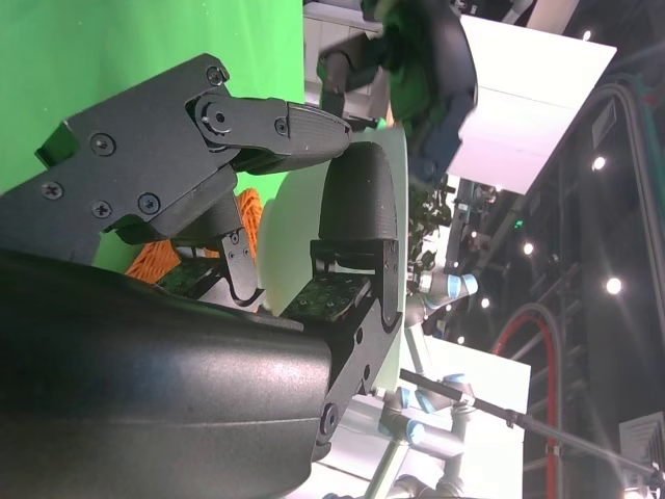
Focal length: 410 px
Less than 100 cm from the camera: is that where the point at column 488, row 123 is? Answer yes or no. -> no
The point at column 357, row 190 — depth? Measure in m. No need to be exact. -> It's 0.16 m away.
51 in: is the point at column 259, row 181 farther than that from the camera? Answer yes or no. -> no
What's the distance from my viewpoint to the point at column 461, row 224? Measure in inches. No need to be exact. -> That's 233 in.
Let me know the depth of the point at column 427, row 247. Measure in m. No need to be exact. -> Looks like 5.16 m.
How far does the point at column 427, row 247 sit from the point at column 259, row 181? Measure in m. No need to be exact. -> It's about 4.70 m.
